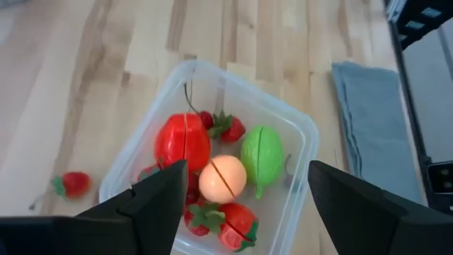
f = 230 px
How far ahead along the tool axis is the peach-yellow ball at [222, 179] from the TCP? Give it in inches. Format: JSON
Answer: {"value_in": 3.7}
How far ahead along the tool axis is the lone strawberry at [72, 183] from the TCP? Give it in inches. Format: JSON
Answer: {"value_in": 3.6}
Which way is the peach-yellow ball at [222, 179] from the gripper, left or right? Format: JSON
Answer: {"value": "left"}
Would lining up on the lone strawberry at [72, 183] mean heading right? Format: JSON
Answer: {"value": false}
